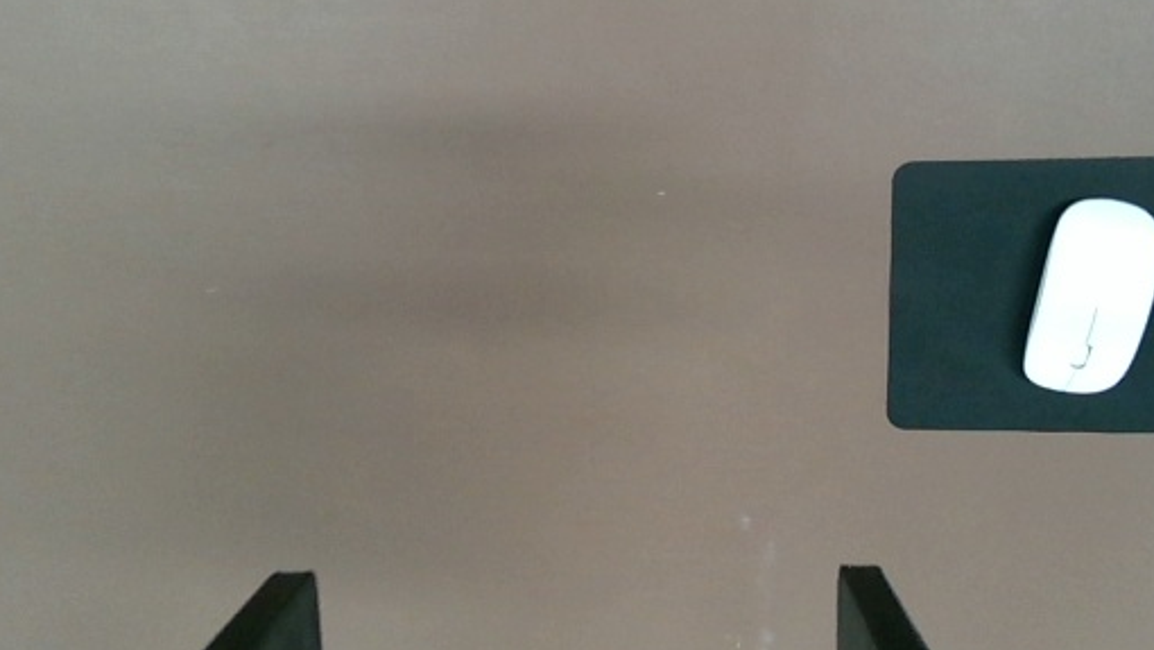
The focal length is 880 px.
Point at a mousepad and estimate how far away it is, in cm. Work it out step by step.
Location: (971, 220)
Endpoints: (1086, 432), (1090, 160)
Size in the image = sqrt((1090 - 1086)**2 + (432 - 160)**2) = 272 px
Physical size ~ 16.2 cm
Distance = focal length * physical size / size in the image = 880 * 16.2 / 272 = 52.4 cm
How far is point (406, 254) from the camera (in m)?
0.546
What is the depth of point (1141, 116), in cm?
46.6
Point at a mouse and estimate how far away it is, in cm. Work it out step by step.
Location: (1107, 252)
Endpoints: (1071, 392), (1119, 199)
Size in the image = sqrt((1119 - 1071)**2 + (392 - 199)**2) = 199 px
Physical size ~ 11.3 cm
Distance = focal length * physical size / size in the image = 880 * 11.3 / 199 = 50.0 cm
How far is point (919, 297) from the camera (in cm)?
50.9
